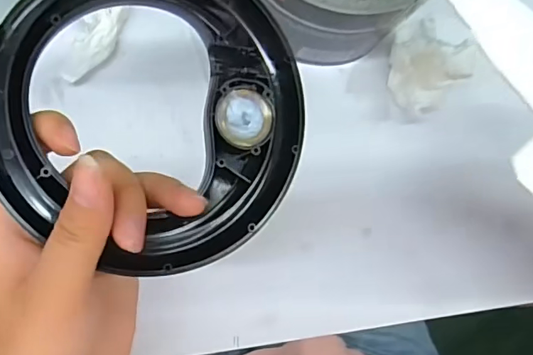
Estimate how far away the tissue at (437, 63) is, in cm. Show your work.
Edges: (419, 18), (419, 118)
Actual span ≈ 6.3 cm
Span in pixels = 118 − 18 = 100 px
Focal length ≈ 490 px
Depth = focal length × actual span ÷ span in pixels = 490 × 6.3 ÷ 100 = 30.9 cm
